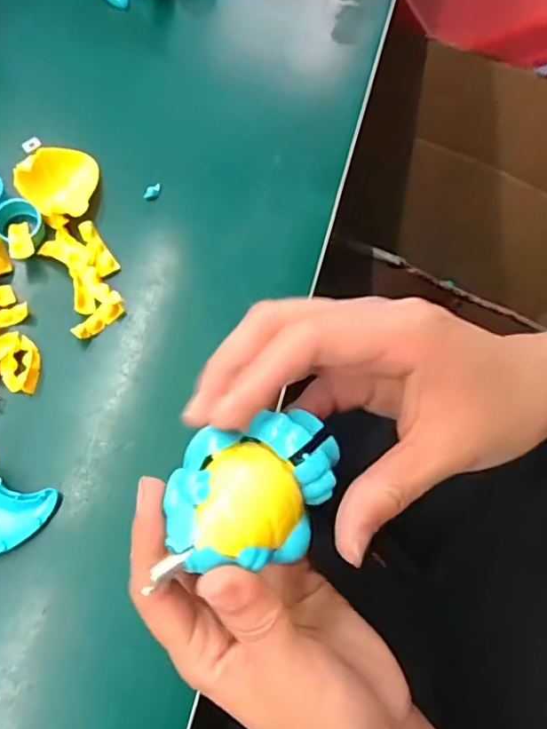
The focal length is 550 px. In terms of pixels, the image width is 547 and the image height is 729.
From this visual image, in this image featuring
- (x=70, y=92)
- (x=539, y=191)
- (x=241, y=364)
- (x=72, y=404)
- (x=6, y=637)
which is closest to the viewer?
(x=241, y=364)

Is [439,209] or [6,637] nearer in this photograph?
[6,637]

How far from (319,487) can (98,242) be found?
18.5cm

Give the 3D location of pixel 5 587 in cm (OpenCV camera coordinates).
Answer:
(-12.8, 10.7, 23.2)

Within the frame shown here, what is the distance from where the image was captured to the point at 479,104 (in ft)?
2.372

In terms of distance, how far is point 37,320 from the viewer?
28.4cm

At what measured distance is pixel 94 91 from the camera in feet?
1.321

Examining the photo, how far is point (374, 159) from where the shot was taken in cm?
83.9

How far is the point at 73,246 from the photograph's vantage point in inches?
11.19

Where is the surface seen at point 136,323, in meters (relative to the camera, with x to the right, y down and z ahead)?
(-0.074, -0.020, 0.286)

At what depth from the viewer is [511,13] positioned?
2.636ft

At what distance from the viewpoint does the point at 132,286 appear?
292mm

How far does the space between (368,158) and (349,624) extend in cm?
73.7

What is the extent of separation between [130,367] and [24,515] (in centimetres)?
9.0

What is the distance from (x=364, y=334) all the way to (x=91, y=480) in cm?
15.1

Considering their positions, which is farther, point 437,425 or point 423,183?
point 423,183

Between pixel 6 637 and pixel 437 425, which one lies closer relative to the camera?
pixel 437 425

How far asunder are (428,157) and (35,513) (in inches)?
28.73

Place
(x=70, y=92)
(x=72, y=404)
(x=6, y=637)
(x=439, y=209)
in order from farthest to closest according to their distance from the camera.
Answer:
(x=439, y=209)
(x=70, y=92)
(x=72, y=404)
(x=6, y=637)

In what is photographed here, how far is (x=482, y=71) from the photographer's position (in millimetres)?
687

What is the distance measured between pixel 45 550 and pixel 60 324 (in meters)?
0.119

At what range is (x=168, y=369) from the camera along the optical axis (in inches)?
10.82

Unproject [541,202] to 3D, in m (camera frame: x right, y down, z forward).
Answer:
(0.329, -0.195, 0.794)
